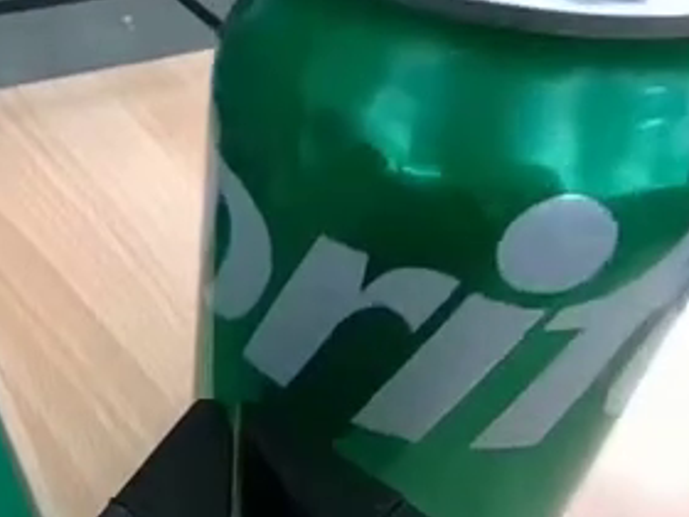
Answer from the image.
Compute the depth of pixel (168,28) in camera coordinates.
About 276.8 centimeters.

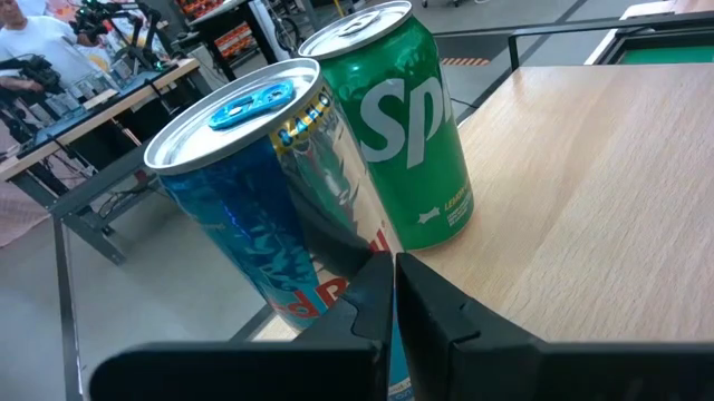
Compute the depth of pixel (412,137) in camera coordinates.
About 16.0 centimeters.

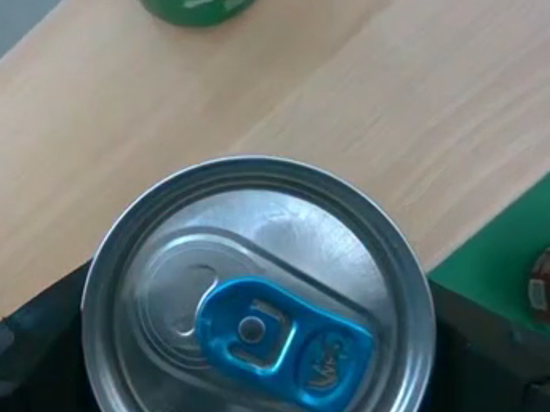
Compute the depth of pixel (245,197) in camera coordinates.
About 8.3 centimeters.

